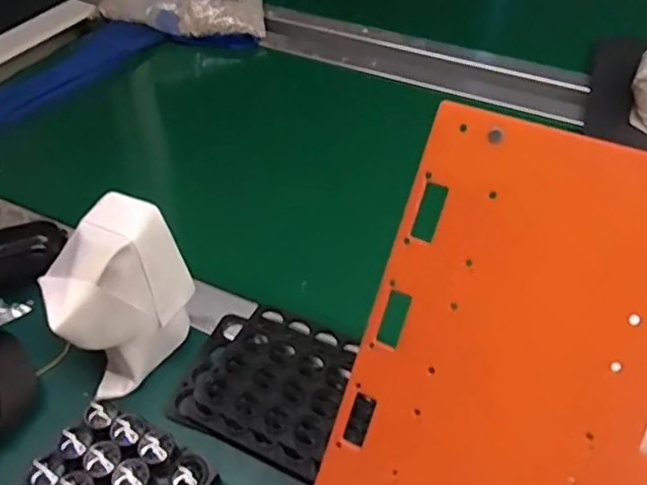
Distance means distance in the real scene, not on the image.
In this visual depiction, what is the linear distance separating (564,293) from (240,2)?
708 mm

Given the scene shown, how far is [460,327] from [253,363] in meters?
0.189

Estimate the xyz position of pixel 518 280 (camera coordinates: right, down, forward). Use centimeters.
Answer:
(9.8, 1.9, 31.8)

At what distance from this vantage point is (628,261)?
30.0cm

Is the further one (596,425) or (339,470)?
(339,470)

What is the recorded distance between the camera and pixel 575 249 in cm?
30.8

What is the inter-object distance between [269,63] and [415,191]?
0.602 metres

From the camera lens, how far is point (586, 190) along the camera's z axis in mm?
303

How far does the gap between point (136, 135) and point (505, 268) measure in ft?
2.269

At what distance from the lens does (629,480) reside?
30.0 centimetres

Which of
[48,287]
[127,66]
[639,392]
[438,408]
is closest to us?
[639,392]

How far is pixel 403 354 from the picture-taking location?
33.6 cm

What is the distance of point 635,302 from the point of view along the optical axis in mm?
300

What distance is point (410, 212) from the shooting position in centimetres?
33.3

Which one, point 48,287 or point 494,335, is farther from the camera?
point 48,287

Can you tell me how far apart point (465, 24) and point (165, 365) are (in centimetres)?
121.4

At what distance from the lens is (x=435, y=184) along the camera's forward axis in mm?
330

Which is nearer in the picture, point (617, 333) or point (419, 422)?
point (617, 333)

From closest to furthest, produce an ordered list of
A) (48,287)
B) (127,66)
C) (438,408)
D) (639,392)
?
(639,392)
(438,408)
(48,287)
(127,66)

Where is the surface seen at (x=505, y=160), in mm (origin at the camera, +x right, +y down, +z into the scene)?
(91, -41, 316)

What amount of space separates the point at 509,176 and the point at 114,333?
277mm

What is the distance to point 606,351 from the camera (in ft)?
1.000

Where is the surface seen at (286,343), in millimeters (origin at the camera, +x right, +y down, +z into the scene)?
(-28, 76, 476)
